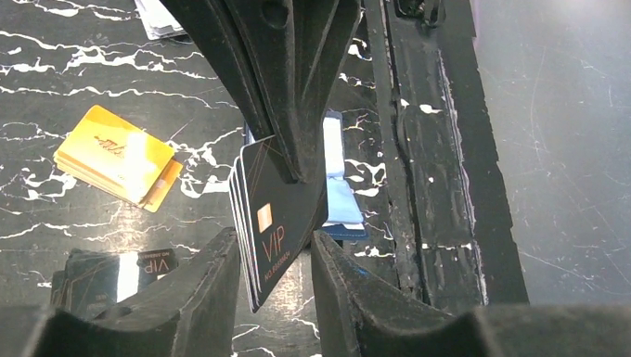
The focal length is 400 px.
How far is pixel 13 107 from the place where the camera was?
0.344 meters

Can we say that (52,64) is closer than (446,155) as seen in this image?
Yes

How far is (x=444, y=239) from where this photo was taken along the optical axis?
44.4 cm

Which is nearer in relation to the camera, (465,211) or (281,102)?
(281,102)

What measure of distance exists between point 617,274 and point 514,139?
19.8 cm

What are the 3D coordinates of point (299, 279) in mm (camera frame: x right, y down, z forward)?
(-16, 96, 377)

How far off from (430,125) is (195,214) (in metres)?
0.294

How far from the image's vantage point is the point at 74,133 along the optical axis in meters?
0.339

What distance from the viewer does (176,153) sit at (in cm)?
37.9

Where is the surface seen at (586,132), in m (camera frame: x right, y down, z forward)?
(0.362, -0.061, 0.568)

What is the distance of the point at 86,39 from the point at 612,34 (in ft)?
2.428

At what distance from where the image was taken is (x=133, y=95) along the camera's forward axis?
38.4 centimetres

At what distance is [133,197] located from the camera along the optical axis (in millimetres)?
341

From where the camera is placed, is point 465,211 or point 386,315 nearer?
point 386,315

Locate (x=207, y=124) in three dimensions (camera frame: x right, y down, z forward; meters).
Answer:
(-0.110, -0.054, 0.399)

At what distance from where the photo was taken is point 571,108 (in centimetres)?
57.3

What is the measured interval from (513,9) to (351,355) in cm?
66.4

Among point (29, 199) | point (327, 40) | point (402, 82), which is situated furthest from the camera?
point (402, 82)

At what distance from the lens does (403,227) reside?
0.442 metres

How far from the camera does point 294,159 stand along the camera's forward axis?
163mm

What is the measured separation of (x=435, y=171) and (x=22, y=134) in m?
0.423

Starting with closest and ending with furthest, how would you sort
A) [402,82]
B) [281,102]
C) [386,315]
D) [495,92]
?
[386,315], [281,102], [402,82], [495,92]

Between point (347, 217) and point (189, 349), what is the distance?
12.01 inches
